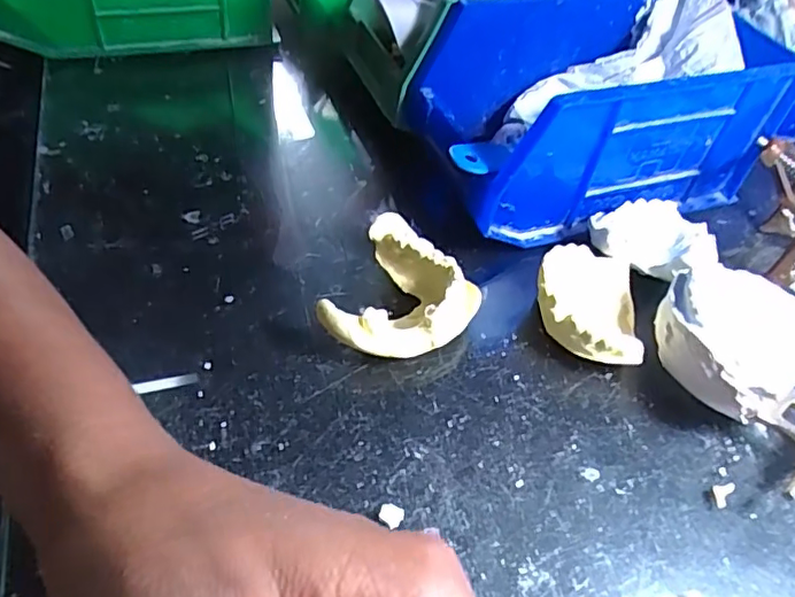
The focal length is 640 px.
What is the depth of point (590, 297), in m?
0.271
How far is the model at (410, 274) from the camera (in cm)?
27.9
